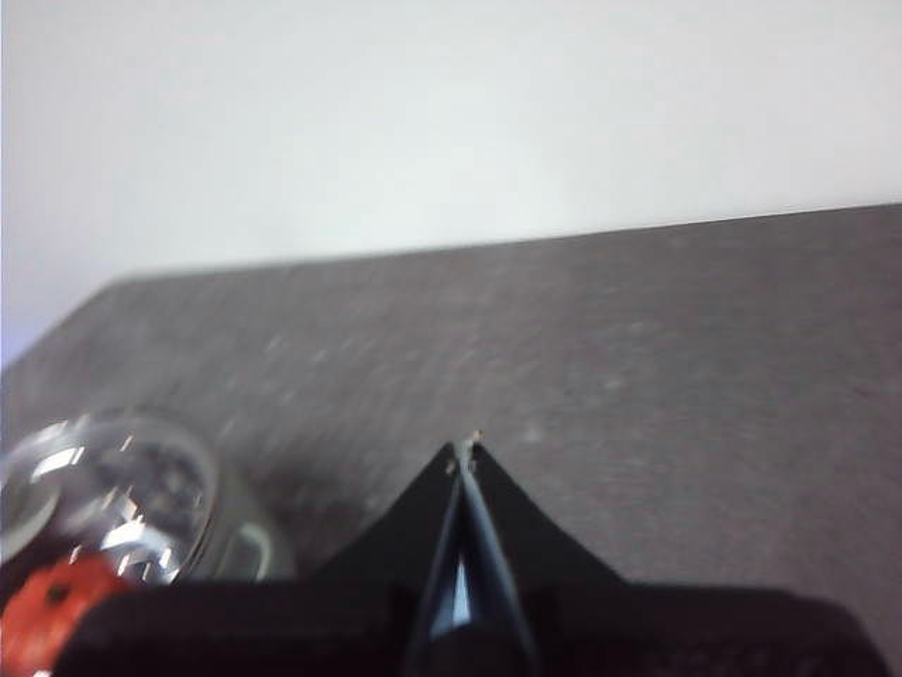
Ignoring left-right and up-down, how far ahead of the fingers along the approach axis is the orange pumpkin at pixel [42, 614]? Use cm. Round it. 17
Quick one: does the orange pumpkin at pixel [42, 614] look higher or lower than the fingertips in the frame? lower
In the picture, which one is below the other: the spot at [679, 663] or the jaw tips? the spot at [679, 663]
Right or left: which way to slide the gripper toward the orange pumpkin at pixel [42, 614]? left
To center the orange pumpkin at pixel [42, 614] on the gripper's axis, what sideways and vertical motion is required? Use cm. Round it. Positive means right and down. -24, 21
